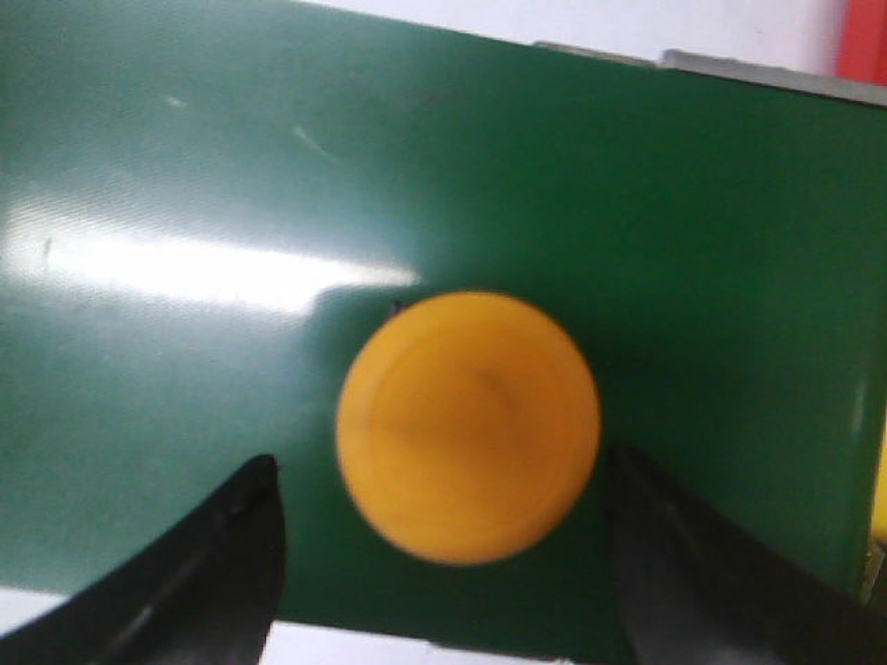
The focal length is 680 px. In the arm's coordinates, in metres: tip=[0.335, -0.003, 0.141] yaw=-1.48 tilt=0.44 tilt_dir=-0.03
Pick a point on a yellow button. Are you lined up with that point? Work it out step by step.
Yellow button: pixel (469, 419)
Where the gripper would land: (456, 503)
Gap right in the picture ≈ 0.002 m
Gap up in the picture ≈ 0.014 m
Picture right, in the arm's axes = (cos(yaw), sin(yaw)) = (cos(-1.48), sin(-1.48)) = (0.091, -0.996)
Picture up, in the arm's axes = (-sin(yaw), cos(yaw)) = (0.996, 0.091)
Move = gap right × picture right + gap up × picture up = 0.002 × (0.091, -0.996) + 0.014 × (0.996, 0.091) = (0.014, -0.001) m
New position = tip + move = (0.335, -0.003) + (0.014, -0.001) = (0.349, -0.004) m
Distance to move = √(0.014² + (-0.001)²) = 0.014 m
Lined up (within 0.02 m)? 0.014 < 0.02, so yes
